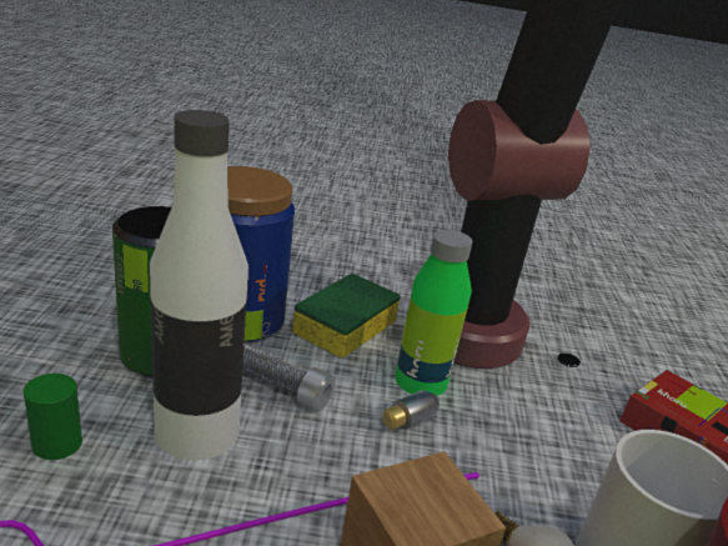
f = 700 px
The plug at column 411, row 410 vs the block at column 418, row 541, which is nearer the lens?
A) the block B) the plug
A

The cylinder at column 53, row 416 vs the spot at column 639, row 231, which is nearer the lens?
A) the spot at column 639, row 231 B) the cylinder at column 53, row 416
B

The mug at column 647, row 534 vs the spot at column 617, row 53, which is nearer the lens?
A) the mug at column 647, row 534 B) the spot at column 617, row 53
A

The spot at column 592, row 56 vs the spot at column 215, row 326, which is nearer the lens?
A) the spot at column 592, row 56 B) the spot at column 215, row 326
B

